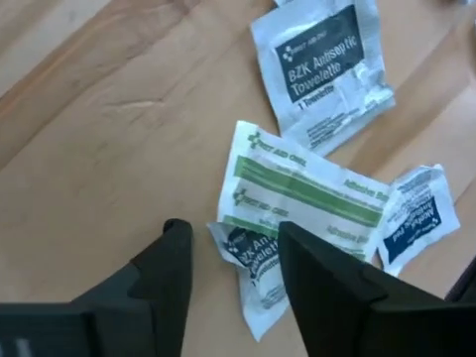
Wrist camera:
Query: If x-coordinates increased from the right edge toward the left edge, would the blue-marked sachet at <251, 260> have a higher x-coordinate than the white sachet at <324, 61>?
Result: yes
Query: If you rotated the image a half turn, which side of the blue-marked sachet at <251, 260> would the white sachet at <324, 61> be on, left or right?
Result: left
